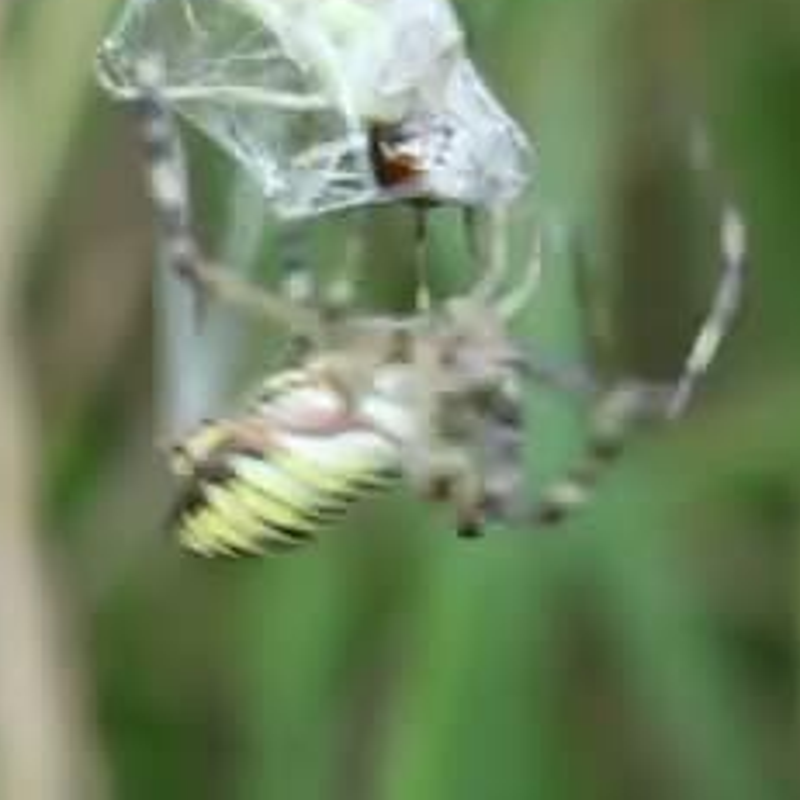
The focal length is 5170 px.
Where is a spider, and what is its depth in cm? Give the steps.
Location: (393, 393)
Endpoints: (178, 441), (683, 400)
Apparent span = sqrt((683 - 178)**2 + (441 - 400)**2) = 507 px
Real span ~ 2.5 cm
Distance from the camera = focal length * real span / apparent span = 5170 * 2.5 / 507 = 25.5 cm
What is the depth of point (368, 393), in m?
0.25
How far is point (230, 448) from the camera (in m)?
0.24
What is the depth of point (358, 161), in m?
0.24
